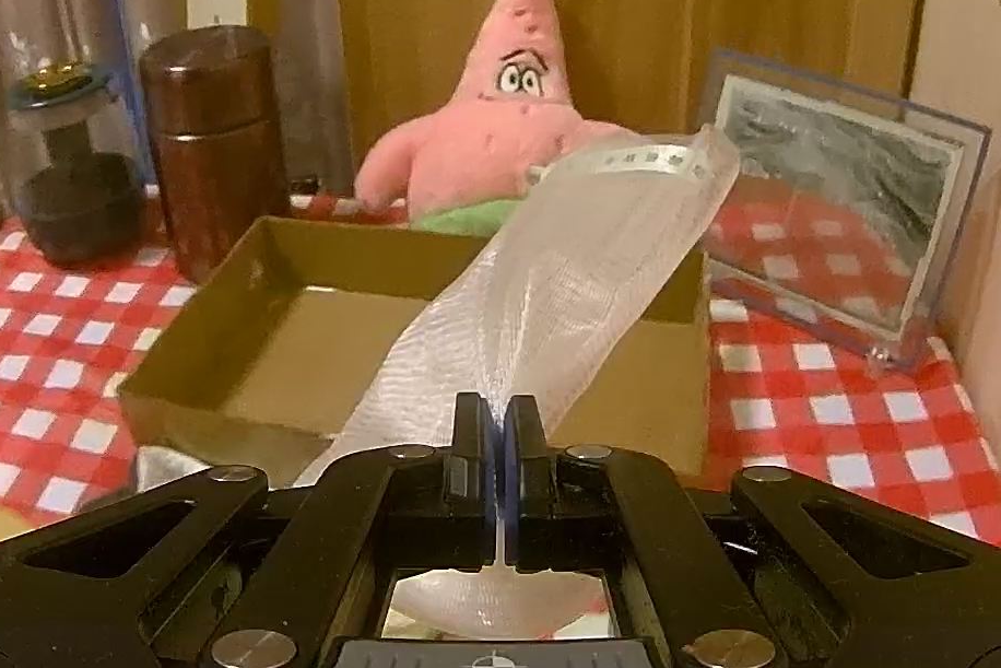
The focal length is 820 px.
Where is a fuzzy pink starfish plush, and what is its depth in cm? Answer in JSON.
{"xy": [508, 120], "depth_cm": 57.9}
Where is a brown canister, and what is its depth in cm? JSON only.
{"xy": [205, 81], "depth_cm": 57.4}
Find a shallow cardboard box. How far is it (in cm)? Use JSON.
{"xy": [284, 338], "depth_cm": 58.2}
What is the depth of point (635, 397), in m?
0.512
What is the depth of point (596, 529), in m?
0.090
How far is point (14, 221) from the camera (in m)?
0.731
